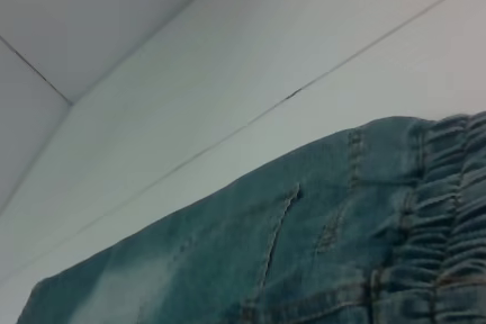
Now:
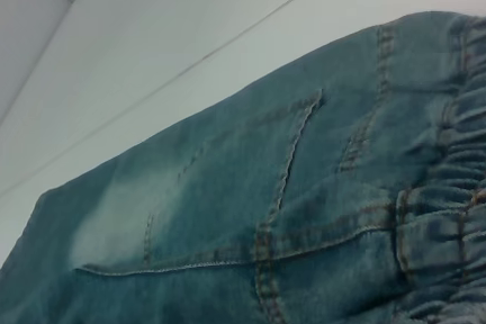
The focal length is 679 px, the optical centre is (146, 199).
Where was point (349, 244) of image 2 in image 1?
[327, 318]
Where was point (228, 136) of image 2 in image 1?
[216, 226]
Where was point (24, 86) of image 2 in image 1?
[21, 182]
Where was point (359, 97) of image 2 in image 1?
[333, 190]
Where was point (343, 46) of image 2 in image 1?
[318, 146]
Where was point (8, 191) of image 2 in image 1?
[3, 282]
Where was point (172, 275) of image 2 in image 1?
out of view
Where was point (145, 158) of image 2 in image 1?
[138, 246]
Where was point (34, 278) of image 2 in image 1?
out of view
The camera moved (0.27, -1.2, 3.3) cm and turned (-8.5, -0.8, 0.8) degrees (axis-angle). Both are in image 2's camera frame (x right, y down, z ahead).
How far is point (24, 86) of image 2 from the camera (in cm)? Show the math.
In image 1: (21, 182)
Lens distortion: small
Without the rotation = (21, 182) rotated by (8.5, 0.8, -0.8) degrees = (28, 82)
Shift in x = 28 - 24 = 4 px, too small to triangulate
Estimated depth ≈ 122.7 cm
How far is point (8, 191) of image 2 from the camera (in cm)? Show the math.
In image 1: (3, 282)
Lens distortion: small
Without the rotation = (3, 282) rotated by (8.5, 0.8, -0.8) degrees = (14, 183)
Shift in y = 183 - 191 = -8 px, too small to triangulate
Estimated depth ≈ 86.0 cm
